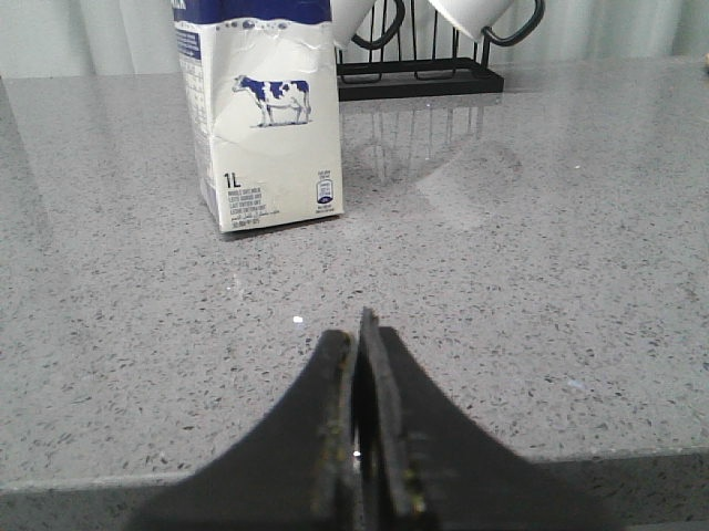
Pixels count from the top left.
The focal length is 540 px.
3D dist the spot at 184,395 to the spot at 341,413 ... 0.139 metres
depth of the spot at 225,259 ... 0.291 metres
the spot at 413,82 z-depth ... 0.642 metres
